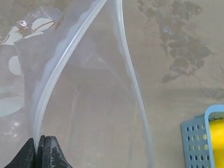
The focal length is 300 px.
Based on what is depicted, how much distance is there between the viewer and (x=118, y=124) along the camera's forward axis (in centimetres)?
50.1

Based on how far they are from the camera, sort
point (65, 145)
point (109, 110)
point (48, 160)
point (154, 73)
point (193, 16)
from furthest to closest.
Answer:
point (193, 16), point (154, 73), point (109, 110), point (65, 145), point (48, 160)

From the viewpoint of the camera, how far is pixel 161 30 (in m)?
0.570

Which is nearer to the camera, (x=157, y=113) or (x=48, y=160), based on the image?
(x=48, y=160)

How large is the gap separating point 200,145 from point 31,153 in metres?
0.400

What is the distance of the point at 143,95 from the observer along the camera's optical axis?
0.527 m

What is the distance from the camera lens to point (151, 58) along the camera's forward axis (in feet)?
1.800

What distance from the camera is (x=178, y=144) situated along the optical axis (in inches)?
20.68

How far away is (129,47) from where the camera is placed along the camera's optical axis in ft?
1.774

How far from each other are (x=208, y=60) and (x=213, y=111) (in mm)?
152

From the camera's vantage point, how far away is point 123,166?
1.606ft

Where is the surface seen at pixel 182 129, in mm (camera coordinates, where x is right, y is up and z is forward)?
(114, -75, 526)

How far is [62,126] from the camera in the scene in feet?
1.523

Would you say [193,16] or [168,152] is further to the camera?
[193,16]

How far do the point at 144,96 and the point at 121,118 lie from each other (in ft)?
0.186

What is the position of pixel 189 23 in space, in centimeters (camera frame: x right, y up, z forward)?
(14.0, 11.1, 59.2)

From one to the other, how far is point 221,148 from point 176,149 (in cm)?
6.9

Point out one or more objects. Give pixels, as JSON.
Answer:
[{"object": "zipper", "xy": [70, 48]}]
